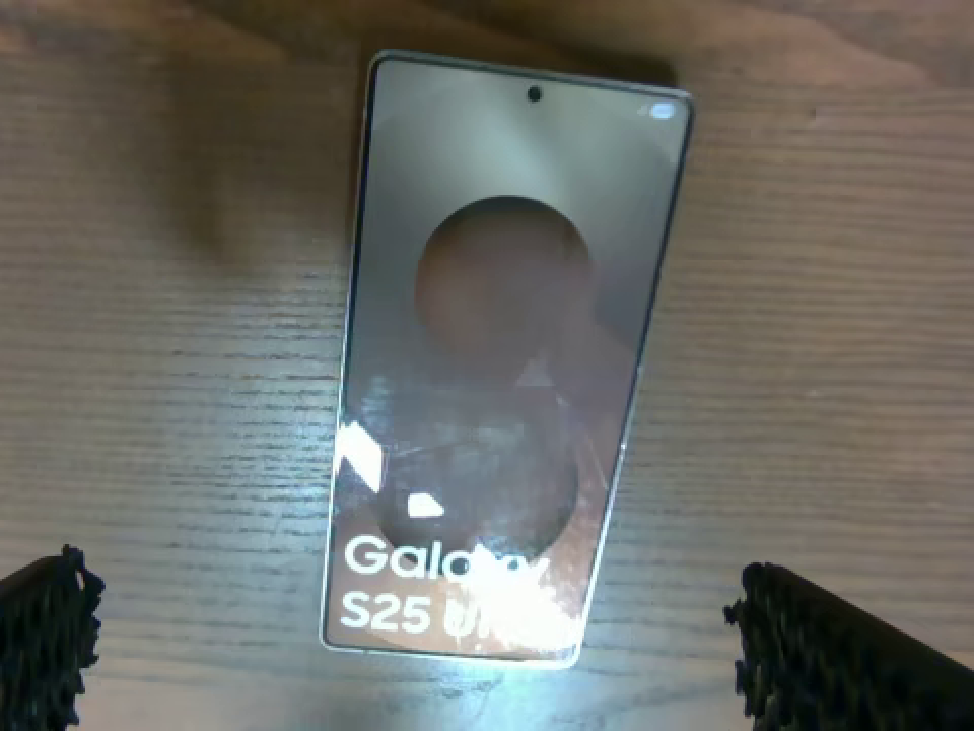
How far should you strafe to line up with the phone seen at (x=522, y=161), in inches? 1 inch to the right, roughly.
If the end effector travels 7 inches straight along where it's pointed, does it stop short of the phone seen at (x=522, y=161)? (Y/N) N
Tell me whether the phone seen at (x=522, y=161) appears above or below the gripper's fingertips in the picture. In the picture, the phone seen at (x=522, y=161) is above the gripper's fingertips.
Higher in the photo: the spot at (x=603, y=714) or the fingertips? The fingertips are higher in the photo.
